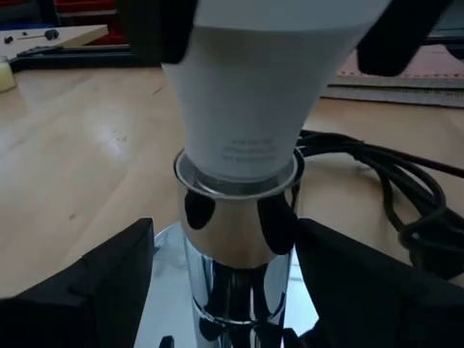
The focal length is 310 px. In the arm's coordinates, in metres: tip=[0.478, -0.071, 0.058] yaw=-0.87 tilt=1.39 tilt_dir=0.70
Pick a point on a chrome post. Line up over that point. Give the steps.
Chrome post: pixel (236, 241)
Going straight down, the gripper lands at: (221, 325)
Gap right in the image ~ 0.002 m
Gap up in the image ~ -0.021 m, after correcting for the viewing angle (in raw pixels, the point is above the landing spot)
Image right, in the arm's axes = (cos(yaw), sin(yaw)) = (cos(-0.87), sin(-0.87)) = (0.645, -0.764)
Image up, in the arm's axes = (-sin(yaw), cos(yaw)) = (0.764, 0.645)
Move = gap right * image right + gap up * image up = 0.002 * (0.645, -0.764) + (-0.021) * (0.764, 0.645) = (-0.015, -0.015) m
Target = tip + move = (0.478, -0.071) + (-0.015, -0.015) = (0.463, -0.086) m
Length of the move = sqrt((-0.015)**2 + (-0.015)**2) = 0.021 m
Lined up before moving (within 0.02 m)? 0.021 >= 0.02, so no
